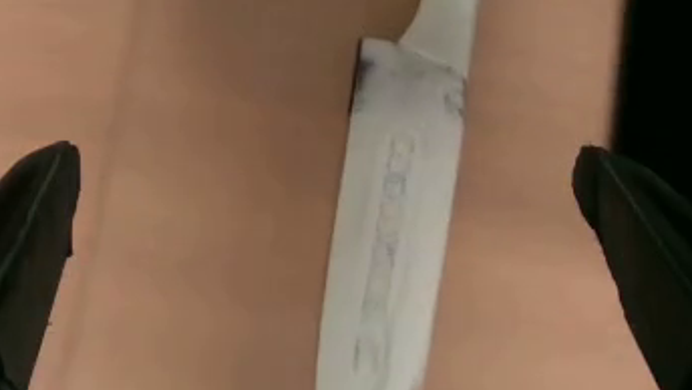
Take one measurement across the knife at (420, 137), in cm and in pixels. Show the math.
Actual size ≈ 5.0 cm
Edge pixels: (350, 127), (461, 144)
Size in the image = sqrt((461 - 350)^2 + (144 - 127)^2) = 112 px
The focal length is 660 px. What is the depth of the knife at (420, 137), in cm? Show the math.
Depth = focal length * actual size / size in the image = 660 * 5.0 / 112 = 29.5 cm
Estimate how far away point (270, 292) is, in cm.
28.8
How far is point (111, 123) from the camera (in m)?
0.302
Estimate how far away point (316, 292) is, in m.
0.288
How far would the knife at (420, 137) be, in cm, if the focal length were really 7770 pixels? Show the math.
Depth = focal length * actual size / size in the image = 7770 * 5.0 / 112 = 346.9 cm
